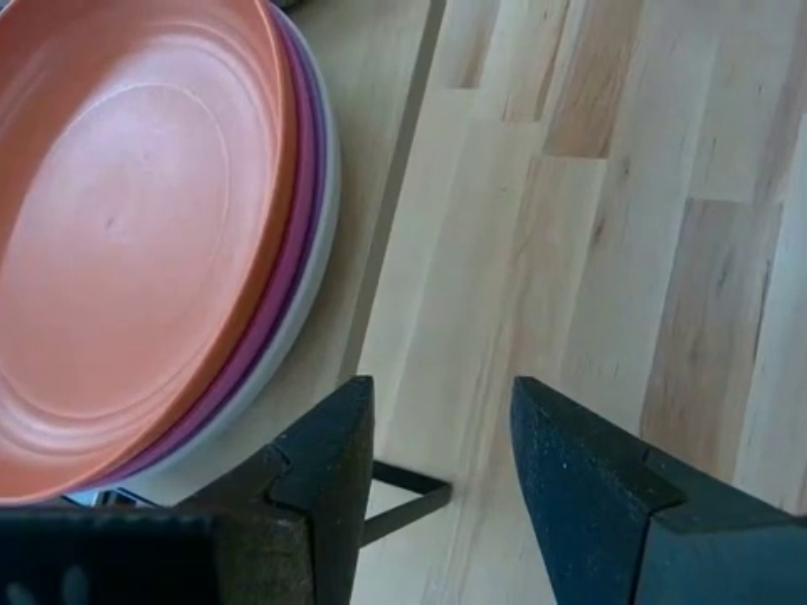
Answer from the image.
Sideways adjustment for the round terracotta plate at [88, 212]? left: 5.3in
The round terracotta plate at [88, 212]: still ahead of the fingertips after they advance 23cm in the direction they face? no
